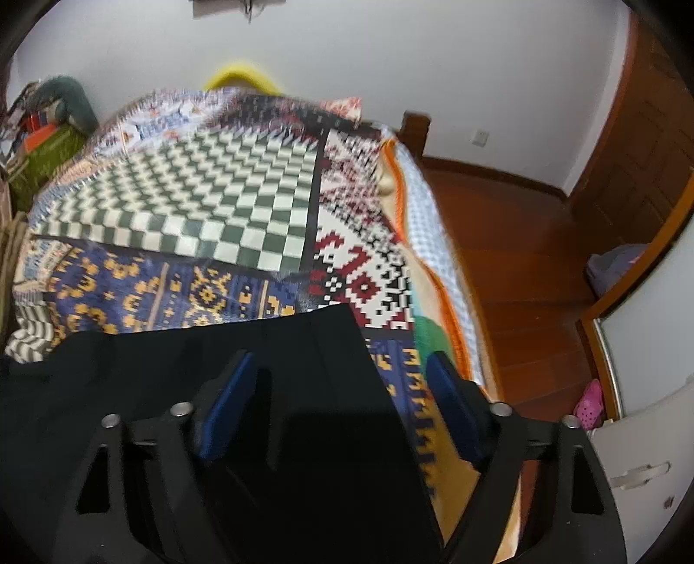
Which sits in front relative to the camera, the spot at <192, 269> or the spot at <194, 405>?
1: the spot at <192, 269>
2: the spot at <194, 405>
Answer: 2
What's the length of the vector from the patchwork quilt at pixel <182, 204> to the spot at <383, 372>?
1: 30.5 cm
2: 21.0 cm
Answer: 2
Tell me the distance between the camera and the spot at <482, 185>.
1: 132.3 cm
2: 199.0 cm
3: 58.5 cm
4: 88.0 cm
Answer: 1
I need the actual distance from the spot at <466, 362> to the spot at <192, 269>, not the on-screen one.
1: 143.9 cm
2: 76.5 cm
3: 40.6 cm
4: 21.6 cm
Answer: 4
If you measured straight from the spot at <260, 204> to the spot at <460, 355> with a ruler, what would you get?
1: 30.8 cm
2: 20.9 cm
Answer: 2
